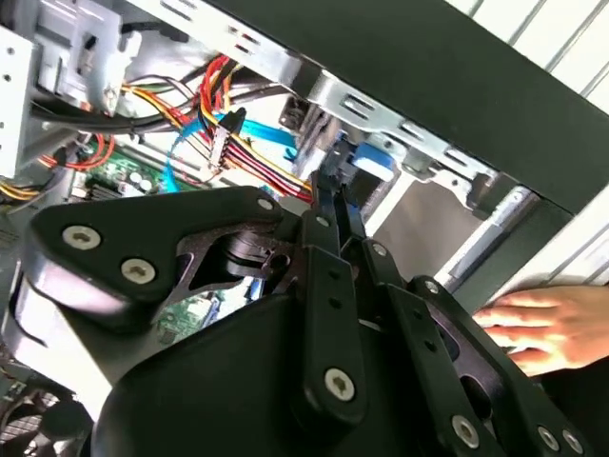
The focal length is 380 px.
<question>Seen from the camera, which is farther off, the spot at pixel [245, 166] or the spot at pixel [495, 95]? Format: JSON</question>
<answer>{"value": "spot at pixel [245, 166]"}</answer>
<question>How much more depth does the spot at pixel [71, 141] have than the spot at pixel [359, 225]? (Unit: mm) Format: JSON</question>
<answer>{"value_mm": 144}</answer>
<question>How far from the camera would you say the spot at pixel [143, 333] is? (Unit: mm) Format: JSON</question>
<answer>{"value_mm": 72}</answer>
